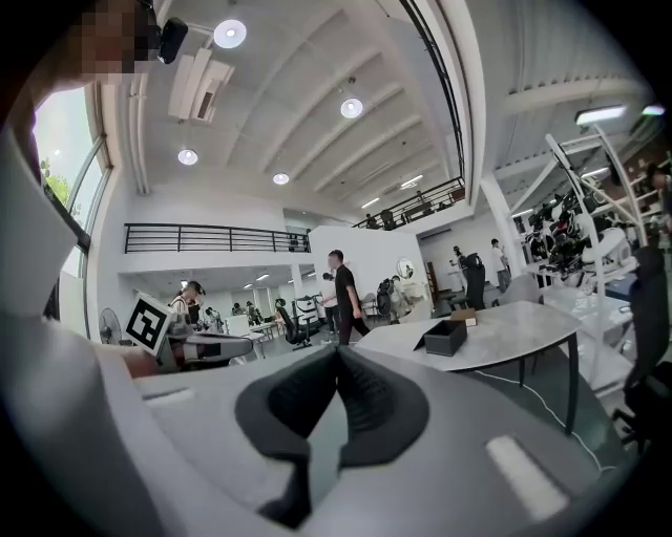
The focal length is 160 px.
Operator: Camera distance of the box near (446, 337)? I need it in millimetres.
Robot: About 547 mm from the camera.
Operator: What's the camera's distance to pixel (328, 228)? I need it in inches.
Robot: Roughly 222.7 in.
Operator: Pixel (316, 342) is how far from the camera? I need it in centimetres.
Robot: It's 330.9 cm away.
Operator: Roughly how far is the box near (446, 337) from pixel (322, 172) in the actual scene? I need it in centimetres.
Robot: 758.7 cm
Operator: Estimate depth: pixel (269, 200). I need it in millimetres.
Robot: Approximately 5814 mm.
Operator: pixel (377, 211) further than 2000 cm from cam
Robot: no
